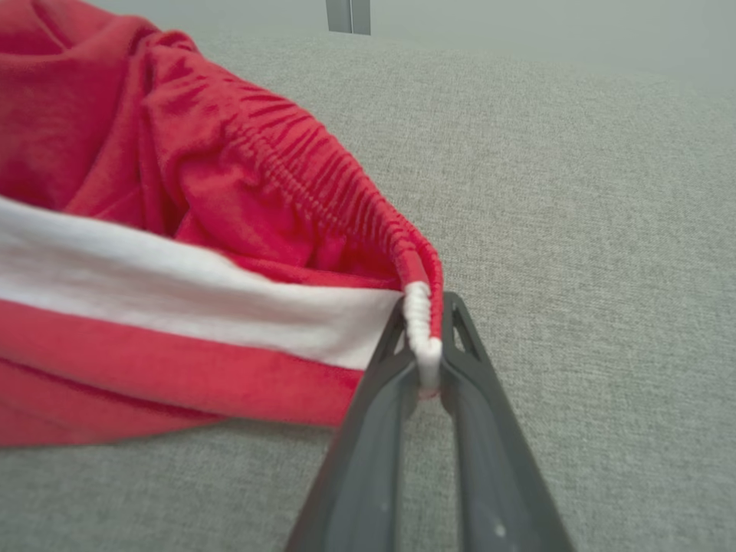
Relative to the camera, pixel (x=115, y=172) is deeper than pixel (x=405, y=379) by 46mm.
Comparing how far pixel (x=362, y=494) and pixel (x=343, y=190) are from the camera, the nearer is pixel (x=362, y=494).
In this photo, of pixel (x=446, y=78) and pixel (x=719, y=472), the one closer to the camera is pixel (x=719, y=472).
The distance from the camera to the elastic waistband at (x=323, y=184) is 104mm.
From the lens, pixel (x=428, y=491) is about 105mm away.
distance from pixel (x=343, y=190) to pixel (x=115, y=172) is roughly 71mm
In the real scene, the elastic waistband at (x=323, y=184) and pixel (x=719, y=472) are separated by 146mm, point to point.
